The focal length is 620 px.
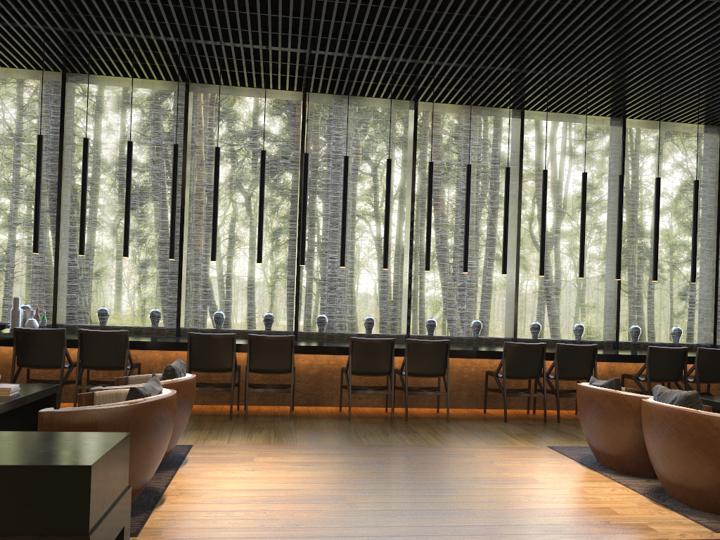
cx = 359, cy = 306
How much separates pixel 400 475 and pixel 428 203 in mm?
3851

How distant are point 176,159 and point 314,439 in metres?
3.54

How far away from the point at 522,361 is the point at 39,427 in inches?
188

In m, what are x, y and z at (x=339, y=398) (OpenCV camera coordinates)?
(-0.22, 0.99, 6.71)

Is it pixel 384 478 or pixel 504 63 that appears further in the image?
pixel 504 63

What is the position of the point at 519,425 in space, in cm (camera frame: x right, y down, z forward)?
(161, 119, 626)

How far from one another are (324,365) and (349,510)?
3655mm

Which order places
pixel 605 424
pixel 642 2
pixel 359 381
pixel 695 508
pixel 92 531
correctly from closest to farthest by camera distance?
pixel 92 531 → pixel 695 508 → pixel 605 424 → pixel 642 2 → pixel 359 381

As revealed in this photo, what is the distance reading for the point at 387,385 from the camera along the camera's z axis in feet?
22.1

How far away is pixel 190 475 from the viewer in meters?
3.97

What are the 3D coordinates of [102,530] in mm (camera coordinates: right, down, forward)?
(-943, 818, 2278)

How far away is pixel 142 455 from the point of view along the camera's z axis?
3.18 metres

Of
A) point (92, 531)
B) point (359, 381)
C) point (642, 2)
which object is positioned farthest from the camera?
point (359, 381)

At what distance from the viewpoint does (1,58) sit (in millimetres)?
7406

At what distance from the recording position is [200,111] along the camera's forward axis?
67.8ft

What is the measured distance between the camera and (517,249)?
28.0ft

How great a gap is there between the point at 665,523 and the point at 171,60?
742cm

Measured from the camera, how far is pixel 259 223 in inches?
272

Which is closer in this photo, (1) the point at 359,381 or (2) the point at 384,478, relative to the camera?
(2) the point at 384,478

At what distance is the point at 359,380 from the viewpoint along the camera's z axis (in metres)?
7.04

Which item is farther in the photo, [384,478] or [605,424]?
[605,424]

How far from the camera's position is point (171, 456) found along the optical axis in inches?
174

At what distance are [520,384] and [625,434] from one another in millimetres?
3000
